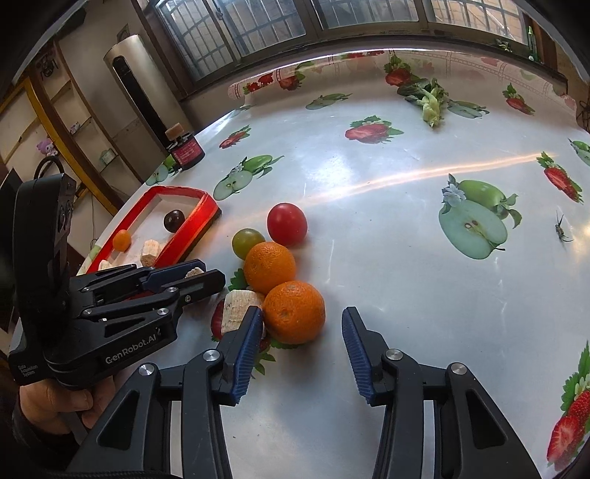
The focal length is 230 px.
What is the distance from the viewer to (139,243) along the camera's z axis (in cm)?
27.5

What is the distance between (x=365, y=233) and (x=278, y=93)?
0.498 metres

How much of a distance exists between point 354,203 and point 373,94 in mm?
321

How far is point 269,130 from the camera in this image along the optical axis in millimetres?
352

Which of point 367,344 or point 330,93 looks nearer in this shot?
point 367,344

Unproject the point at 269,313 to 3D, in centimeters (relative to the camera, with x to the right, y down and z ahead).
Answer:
(-1.7, 3.2, 12.0)

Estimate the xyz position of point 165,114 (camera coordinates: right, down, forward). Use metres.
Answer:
(-1.126, -1.157, 1.373)

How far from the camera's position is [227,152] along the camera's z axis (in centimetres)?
35.3

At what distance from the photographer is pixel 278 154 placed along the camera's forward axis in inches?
11.02

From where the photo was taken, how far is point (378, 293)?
0.134 meters

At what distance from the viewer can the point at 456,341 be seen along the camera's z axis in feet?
0.327

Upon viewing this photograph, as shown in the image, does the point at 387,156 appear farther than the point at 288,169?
No

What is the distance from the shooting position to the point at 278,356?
0.131 metres

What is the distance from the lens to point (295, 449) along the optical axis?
3.63 inches

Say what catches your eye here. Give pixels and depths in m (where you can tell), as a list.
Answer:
- green tomato [248, 241]
- red tomato [287, 224]: 0.160 m

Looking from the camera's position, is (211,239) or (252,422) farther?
(211,239)

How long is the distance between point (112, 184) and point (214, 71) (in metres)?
1.328

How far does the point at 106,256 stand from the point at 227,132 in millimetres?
360
